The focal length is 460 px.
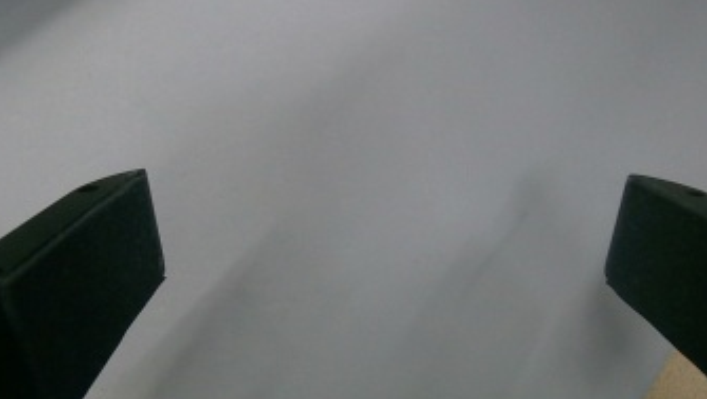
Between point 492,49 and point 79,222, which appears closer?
point 79,222

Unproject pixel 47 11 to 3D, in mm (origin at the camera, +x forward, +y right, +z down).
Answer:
(161, -109, -67)

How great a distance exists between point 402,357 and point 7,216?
0.117m

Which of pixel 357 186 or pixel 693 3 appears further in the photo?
pixel 693 3

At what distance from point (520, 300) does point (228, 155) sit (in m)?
0.089

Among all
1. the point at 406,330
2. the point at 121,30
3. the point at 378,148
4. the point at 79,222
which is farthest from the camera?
the point at 121,30

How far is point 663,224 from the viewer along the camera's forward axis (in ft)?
0.240

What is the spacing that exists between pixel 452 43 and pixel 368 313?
90 mm

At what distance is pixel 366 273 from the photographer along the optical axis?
117 mm

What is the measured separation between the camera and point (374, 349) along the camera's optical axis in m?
0.109

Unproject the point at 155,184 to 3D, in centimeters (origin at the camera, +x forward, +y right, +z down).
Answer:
(13.1, -5.7, -0.4)

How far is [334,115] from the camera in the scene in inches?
5.42

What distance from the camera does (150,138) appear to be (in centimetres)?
13.7

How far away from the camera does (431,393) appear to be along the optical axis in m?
0.104

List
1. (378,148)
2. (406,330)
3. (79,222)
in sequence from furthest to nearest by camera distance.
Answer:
1. (378,148)
2. (406,330)
3. (79,222)

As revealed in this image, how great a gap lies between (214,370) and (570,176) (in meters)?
0.106

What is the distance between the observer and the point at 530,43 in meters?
0.145

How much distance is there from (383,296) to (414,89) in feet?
0.210

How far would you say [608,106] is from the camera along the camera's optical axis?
0.440 feet

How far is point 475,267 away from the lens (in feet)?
0.381

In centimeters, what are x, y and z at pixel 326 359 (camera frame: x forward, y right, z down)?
(10.9, -0.7, 3.8)

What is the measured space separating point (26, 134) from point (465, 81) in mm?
136
